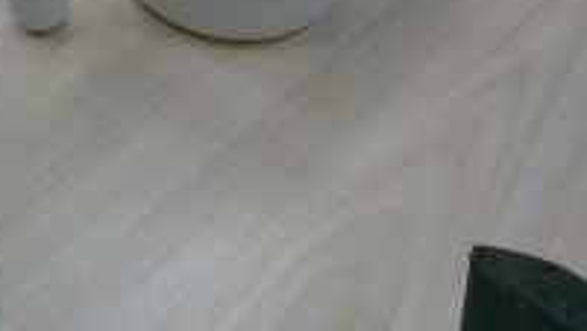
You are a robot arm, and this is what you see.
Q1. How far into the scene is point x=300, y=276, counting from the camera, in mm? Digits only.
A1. 152

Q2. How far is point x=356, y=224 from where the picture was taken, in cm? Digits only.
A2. 16.6

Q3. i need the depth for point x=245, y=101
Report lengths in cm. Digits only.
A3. 18.8

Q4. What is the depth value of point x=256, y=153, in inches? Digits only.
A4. 6.9

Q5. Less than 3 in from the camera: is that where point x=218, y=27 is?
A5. no

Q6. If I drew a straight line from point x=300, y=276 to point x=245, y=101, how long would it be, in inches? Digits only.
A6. 2.4

